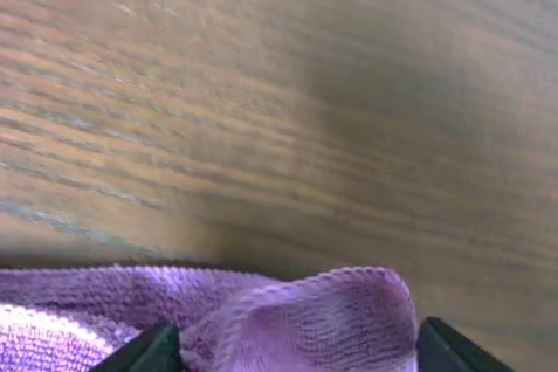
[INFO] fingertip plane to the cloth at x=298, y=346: 0.015 metres
